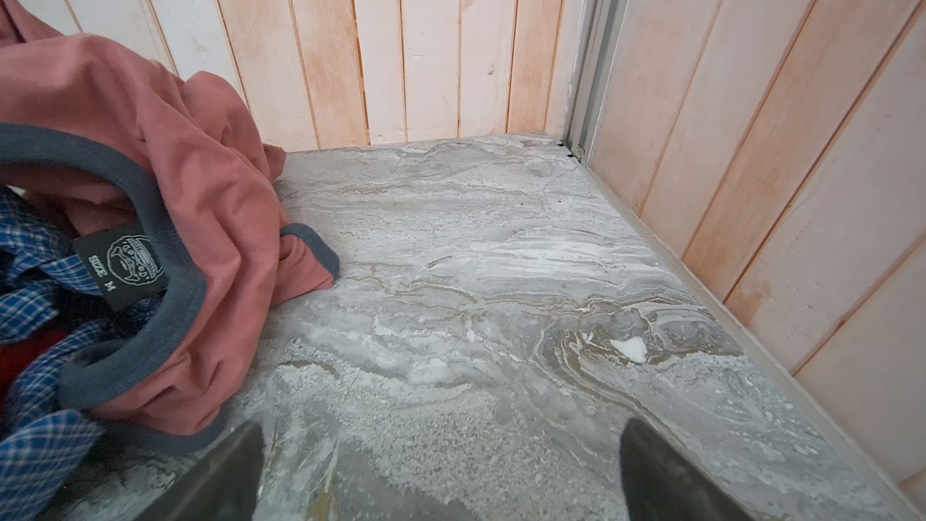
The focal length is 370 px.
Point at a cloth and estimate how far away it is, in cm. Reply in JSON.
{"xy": [67, 119], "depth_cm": 16.3}
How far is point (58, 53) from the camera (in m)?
0.167
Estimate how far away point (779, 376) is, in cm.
27.3
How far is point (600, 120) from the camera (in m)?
0.480
